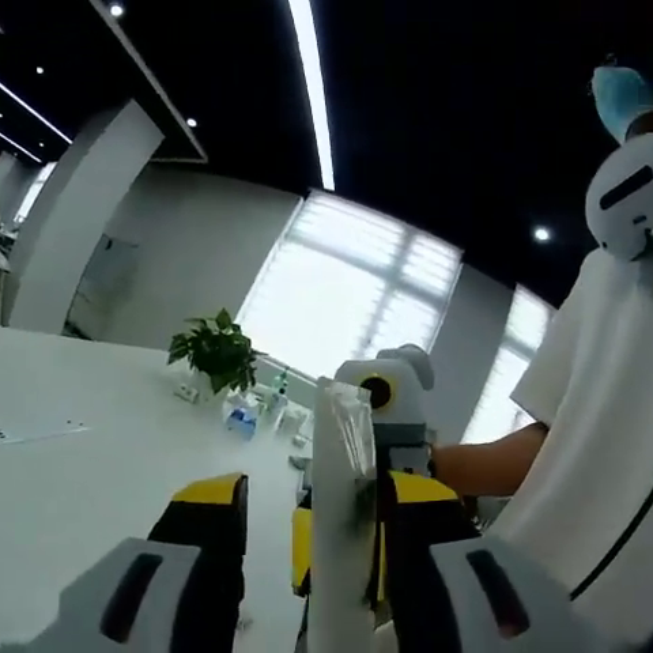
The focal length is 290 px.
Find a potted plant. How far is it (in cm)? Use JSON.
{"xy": [221, 354], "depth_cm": 102.2}
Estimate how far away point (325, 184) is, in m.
2.265
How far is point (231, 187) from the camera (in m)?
2.804
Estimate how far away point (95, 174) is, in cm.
168.2
